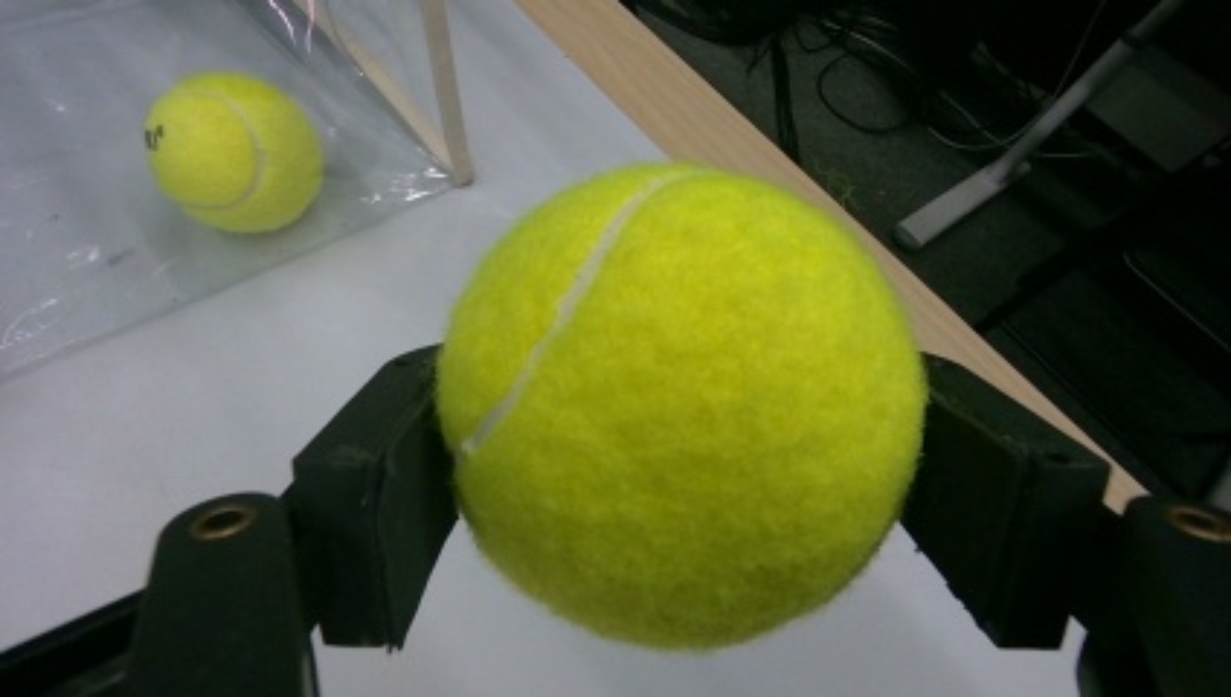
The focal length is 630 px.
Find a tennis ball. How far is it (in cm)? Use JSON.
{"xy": [233, 146], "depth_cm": 24.9}
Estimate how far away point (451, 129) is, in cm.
31.2
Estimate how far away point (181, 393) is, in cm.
25.5
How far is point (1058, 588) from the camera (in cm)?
7.0
